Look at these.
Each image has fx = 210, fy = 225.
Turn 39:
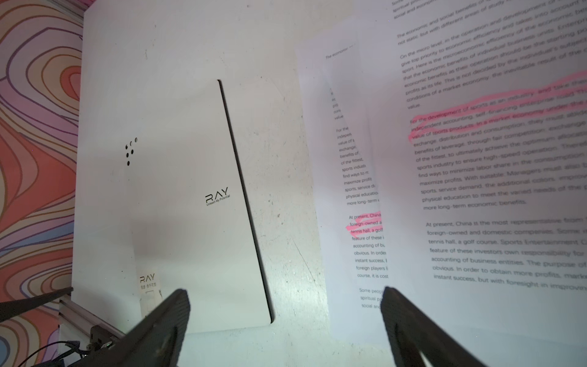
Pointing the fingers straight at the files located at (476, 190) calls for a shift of 0.152 metres to the right and 0.010 metres up.
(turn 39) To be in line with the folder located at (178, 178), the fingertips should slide 0.166 metres to the left.
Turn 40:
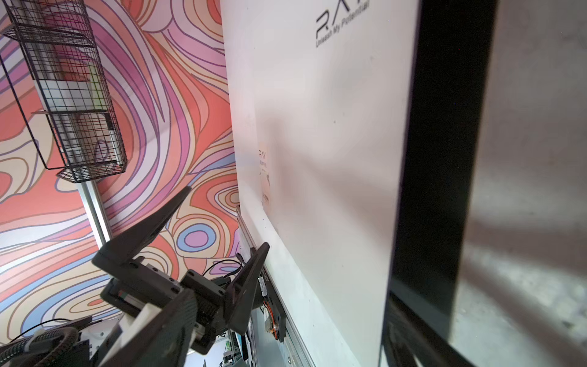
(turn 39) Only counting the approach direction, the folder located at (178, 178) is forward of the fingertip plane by 0.238 metres.
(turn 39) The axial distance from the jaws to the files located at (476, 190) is 0.077 metres.
